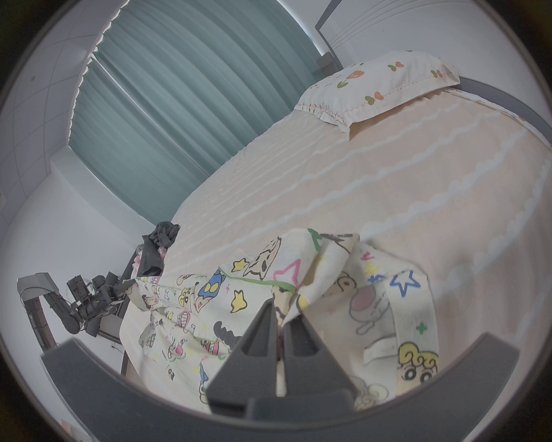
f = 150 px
The point at (348, 182) sits 20.1 cm from the camera.
The point at (322, 134) has a depth from the camera of 35.9 cm.
The camera is separated from the point at (392, 207) by 13.8 cm.
Seen from the camera, the point at (215, 176) lies at a depth of 110.2 cm.
The point at (350, 225) and the point at (324, 332) differ in depth, and the closer of them is the point at (324, 332).
